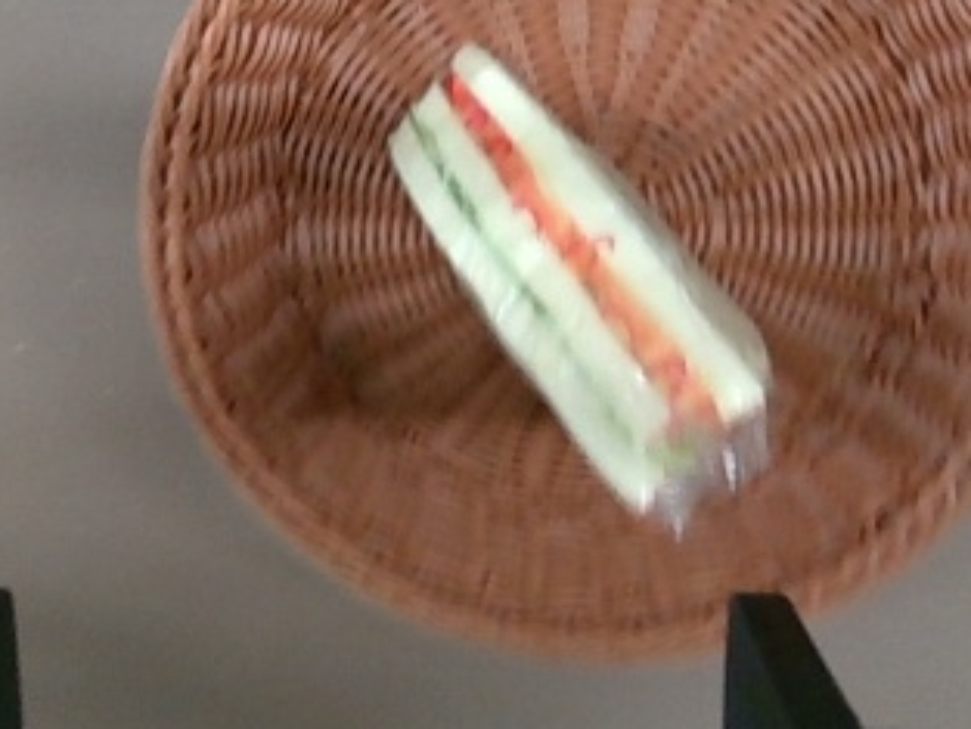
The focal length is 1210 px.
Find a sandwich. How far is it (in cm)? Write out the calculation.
Pixel: (578, 280)
Edges: (432, 81), (741, 486)
Size in the image = √((741 - 432)² + (486 - 81)²) = 509 px
True size ≈ 15.3 cm
Depth = focal length × true size / size in the image = 1210 × 15.3 / 509 = 36.4 cm
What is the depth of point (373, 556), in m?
0.410
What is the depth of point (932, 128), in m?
0.396
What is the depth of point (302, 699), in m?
0.482
